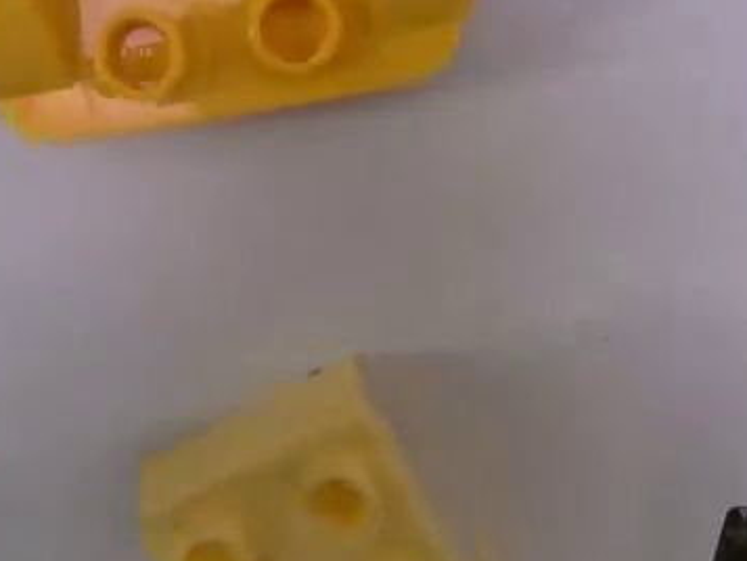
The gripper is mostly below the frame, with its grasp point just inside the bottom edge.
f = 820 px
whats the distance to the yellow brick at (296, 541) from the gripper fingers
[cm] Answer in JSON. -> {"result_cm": 0.5}
